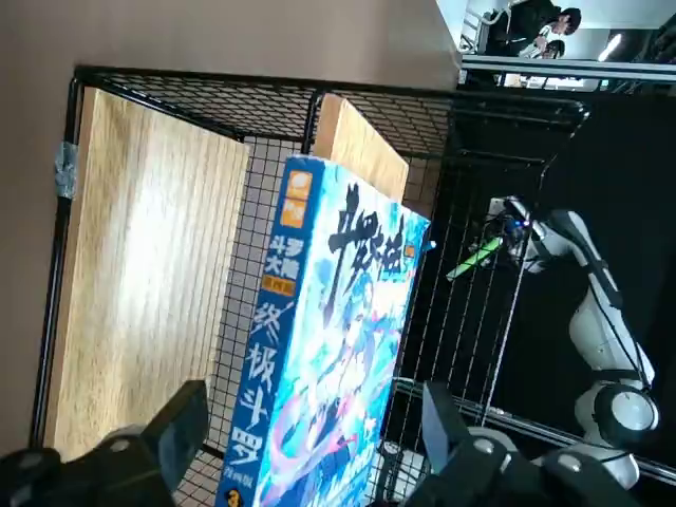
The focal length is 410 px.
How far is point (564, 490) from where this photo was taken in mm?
86

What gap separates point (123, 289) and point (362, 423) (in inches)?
6.85

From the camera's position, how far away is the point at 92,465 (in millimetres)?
92

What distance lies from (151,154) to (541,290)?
122.1 cm

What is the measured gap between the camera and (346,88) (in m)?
0.17

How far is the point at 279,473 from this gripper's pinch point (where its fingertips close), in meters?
0.04

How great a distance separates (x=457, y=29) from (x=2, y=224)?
48.07 inches

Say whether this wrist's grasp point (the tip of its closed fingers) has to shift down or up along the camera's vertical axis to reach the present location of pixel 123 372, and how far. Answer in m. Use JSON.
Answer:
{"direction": "down", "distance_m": 0.026}

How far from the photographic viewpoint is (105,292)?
250 mm

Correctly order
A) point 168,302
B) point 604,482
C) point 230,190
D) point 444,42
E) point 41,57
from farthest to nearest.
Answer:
point 444,42 > point 230,190 > point 168,302 > point 41,57 > point 604,482

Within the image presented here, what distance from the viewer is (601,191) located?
1.17m

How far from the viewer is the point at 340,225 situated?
0.16 m

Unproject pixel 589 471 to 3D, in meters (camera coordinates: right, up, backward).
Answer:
(0.054, -0.046, -0.088)

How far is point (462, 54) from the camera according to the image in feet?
4.18

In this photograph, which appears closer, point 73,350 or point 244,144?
point 73,350

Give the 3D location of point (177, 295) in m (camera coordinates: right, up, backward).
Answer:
(-0.123, -0.027, -0.311)

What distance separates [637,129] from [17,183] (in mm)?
1387

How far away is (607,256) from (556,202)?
215 mm

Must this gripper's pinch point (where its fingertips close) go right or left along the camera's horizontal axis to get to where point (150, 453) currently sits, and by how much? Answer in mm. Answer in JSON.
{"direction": "left", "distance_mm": 38}

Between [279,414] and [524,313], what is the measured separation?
4.115 feet

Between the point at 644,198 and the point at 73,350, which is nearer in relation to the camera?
the point at 73,350

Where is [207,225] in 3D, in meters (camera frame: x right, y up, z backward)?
(-0.105, 0.027, -0.325)

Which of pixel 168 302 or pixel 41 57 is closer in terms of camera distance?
pixel 41 57

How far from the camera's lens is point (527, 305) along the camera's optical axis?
124.4 centimetres

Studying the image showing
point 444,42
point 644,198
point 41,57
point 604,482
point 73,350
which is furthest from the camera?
point 644,198

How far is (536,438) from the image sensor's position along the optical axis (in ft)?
4.14

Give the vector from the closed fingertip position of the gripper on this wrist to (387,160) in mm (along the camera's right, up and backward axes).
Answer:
(36, 109, -84)
